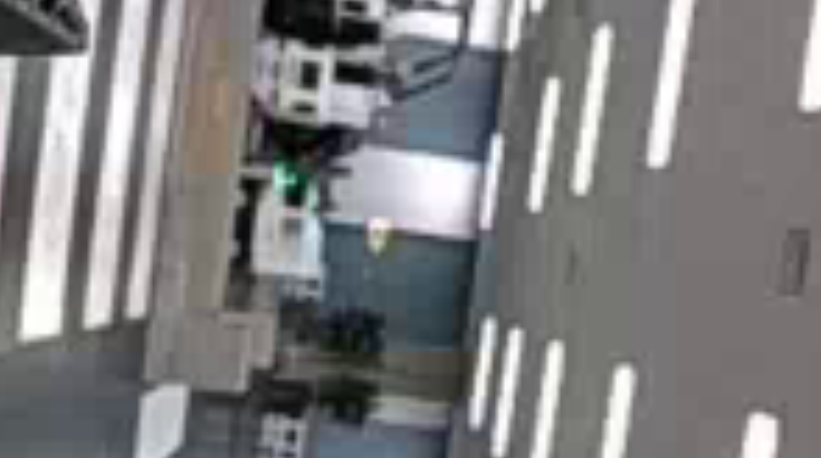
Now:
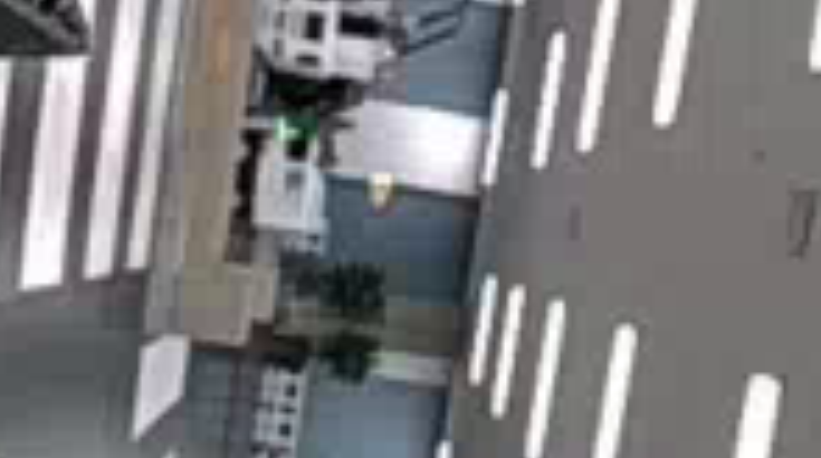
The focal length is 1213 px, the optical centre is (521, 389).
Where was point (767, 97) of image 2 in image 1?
[760, 138]
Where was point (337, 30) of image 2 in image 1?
[333, 79]
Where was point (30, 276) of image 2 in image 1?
[29, 327]
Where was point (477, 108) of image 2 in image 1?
[474, 153]
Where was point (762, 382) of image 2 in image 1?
[760, 422]
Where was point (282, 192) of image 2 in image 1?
[279, 239]
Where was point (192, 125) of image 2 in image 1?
[190, 172]
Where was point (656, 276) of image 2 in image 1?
[654, 318]
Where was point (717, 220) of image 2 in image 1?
[713, 261]
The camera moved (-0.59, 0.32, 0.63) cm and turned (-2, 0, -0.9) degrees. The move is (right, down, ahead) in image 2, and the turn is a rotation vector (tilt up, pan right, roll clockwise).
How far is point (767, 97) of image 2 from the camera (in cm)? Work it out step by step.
Same point in image 1: (760, 138)
Lens distortion: small
Corrected for the turn = (760, 138) rotated by (2, 0, 0.9) degrees = (766, 97)
Shift in x = 766 - 767 = -1 px, too small to triangulate
Depth by eye ≈ 480.2 cm
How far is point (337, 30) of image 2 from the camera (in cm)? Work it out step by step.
Same point in image 1: (333, 79)
Lens distortion: small
Corrected for the turn = (333, 79) rotated by (2, 0, 0.9) degrees = (336, 31)
Shift in x = 336 - 337 = -1 px, too small to triangulate
Depth by eye ≈ 880.0 cm
